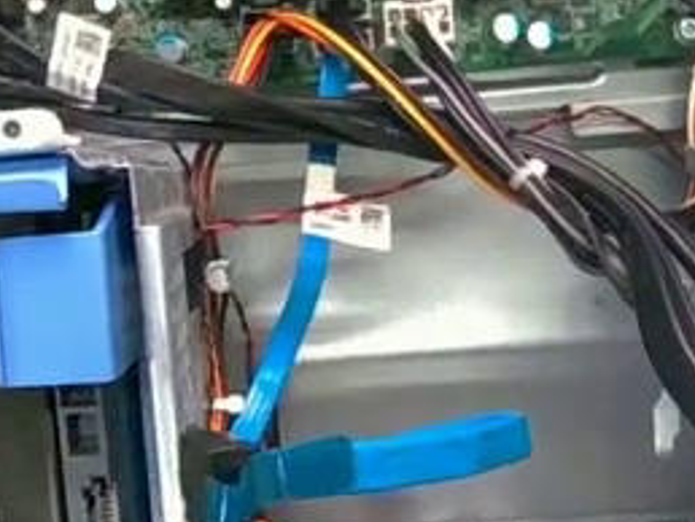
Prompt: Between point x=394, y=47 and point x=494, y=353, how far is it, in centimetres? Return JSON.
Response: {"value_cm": 11}

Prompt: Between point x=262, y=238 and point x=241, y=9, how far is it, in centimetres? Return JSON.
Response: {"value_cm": 7}

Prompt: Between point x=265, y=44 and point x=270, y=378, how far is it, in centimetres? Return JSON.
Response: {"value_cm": 9}

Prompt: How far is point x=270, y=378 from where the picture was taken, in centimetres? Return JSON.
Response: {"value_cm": 27}

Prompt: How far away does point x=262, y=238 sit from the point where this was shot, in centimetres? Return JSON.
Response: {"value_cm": 34}

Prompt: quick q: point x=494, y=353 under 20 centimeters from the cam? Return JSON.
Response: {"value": false}

